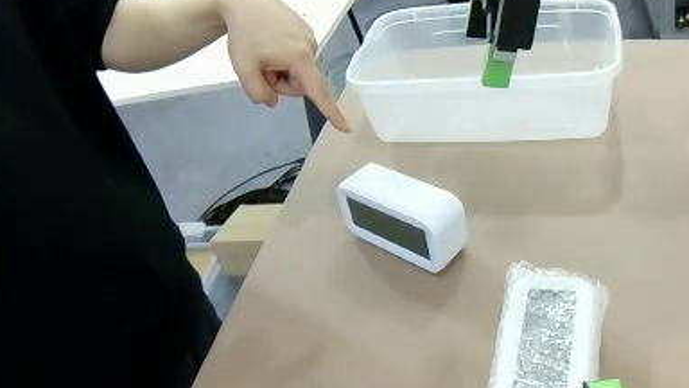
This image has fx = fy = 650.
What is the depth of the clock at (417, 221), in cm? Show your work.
True span: about 14.0 cm
Edges: (340, 185), (465, 244)
Span in pixels = sqrt((465 - 340)^2 + (244 - 185)^2) = 138 px
Depth = focal length * true span / span in pixels = 650 * 14.0 / 138 = 65.9 cm
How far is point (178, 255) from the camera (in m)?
0.779
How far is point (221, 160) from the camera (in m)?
2.624
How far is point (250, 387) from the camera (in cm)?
58.5
